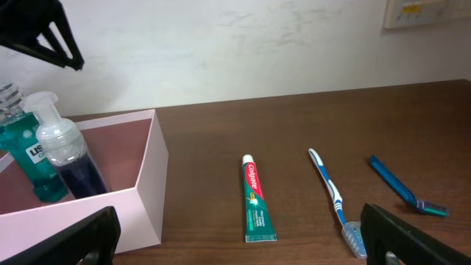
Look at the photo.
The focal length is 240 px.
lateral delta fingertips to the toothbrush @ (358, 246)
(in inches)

right: 1.8

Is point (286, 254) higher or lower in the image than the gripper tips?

lower

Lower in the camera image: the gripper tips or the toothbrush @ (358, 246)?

the toothbrush @ (358, 246)

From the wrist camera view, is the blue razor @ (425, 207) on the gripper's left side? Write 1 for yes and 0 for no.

0

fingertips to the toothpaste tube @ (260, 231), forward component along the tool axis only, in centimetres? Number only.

12.6

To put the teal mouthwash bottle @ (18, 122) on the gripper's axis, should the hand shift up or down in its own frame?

down

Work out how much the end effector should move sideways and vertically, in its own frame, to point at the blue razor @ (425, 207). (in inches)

right: 8.7, then down: 4.8

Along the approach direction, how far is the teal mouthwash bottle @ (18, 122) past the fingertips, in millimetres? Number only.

213

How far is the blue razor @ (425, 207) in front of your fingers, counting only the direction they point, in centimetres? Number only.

14.1

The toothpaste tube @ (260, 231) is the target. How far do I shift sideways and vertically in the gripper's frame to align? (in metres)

right: 0.030, then down: 0.143

